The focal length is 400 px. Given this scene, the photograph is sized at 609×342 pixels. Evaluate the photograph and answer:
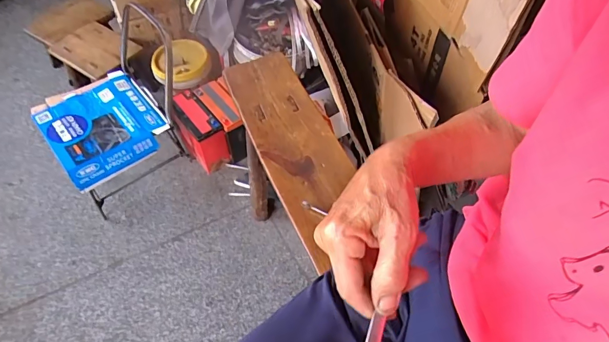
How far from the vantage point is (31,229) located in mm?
1094

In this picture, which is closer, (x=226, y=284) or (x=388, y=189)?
(x=388, y=189)

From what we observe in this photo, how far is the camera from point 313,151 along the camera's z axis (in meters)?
0.739

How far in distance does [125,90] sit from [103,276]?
0.504m

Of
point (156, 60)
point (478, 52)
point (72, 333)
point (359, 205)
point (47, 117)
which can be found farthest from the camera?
point (156, 60)

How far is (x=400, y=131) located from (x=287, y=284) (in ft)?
1.770

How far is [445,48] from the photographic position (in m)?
0.685

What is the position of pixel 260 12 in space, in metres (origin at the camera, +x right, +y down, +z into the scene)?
(-0.115, -0.416, 1.040)

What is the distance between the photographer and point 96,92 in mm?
1106

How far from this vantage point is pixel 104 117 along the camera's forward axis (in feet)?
3.452

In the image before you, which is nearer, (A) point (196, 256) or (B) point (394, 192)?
(B) point (394, 192)

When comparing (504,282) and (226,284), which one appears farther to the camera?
(226,284)

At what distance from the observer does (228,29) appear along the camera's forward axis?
1.064 m

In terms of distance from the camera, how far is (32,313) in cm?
96.0

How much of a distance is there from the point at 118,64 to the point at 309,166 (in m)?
0.833

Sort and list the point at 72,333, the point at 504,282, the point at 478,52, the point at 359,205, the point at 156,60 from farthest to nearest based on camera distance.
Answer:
the point at 156,60 > the point at 72,333 > the point at 478,52 > the point at 504,282 > the point at 359,205

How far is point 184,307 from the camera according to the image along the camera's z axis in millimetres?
974

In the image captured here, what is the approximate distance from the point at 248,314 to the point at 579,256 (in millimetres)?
838

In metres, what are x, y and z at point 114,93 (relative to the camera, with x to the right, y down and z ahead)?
(-0.525, -0.215, 1.100)

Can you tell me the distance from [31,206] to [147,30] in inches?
25.54

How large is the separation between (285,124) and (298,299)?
1.303ft

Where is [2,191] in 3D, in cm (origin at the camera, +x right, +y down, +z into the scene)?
(-88.8, 6.0, 117.0)

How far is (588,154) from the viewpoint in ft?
0.747
